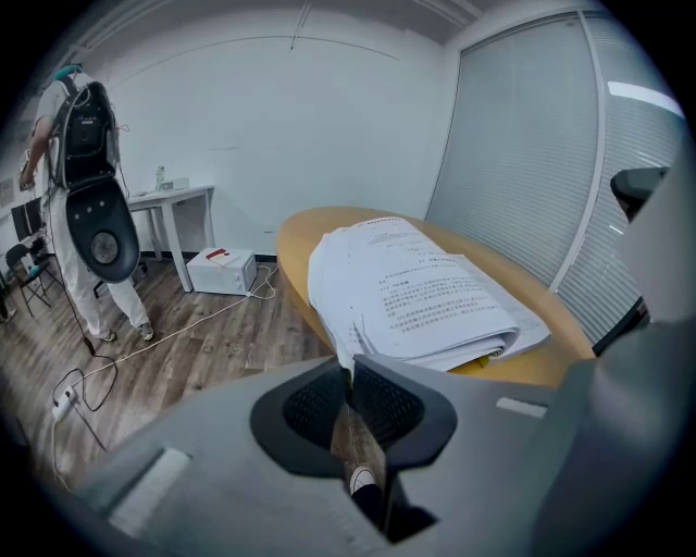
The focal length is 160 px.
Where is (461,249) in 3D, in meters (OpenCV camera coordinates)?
(0.374, -0.092, 0.476)

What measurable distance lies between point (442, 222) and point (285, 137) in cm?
145.6

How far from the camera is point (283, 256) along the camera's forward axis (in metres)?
0.23

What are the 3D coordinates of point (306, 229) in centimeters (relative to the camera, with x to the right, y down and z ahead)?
(-9.3, -10.7, 34.9)

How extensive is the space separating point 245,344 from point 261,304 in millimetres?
362

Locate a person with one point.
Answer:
[67,245]

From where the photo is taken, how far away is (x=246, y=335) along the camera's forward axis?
889 mm

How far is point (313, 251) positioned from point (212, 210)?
1.67 meters

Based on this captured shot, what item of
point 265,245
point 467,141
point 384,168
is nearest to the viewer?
point 467,141

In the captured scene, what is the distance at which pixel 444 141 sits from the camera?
3.354 ft

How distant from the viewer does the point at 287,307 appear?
117.8 cm

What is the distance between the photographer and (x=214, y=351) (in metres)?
0.74

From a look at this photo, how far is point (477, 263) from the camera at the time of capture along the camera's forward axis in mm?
390

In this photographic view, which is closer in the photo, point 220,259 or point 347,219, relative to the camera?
point 347,219

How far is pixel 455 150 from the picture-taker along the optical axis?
3.123ft

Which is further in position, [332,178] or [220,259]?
[332,178]

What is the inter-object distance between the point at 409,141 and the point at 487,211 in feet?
3.31

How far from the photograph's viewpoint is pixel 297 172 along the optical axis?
1239mm
